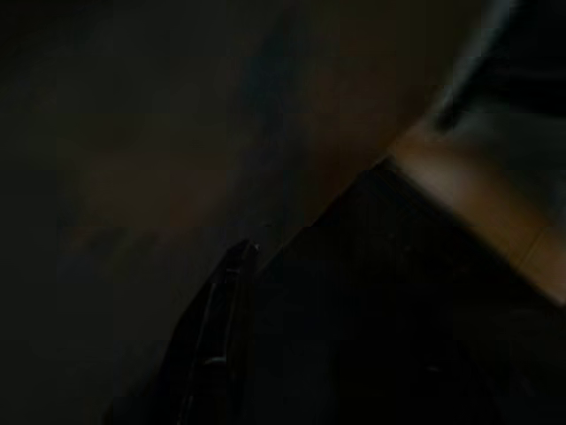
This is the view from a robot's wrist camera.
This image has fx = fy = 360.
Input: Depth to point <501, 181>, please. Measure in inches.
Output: 35.3 inches.
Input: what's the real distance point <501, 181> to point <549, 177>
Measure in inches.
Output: 4.7 inches.
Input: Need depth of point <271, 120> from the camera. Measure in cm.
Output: 34.0 centimeters.
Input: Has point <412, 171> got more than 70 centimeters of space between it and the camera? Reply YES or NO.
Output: YES.
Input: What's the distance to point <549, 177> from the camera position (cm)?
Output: 89.3 centimeters.
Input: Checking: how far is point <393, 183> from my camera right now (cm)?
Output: 87.8 centimeters.
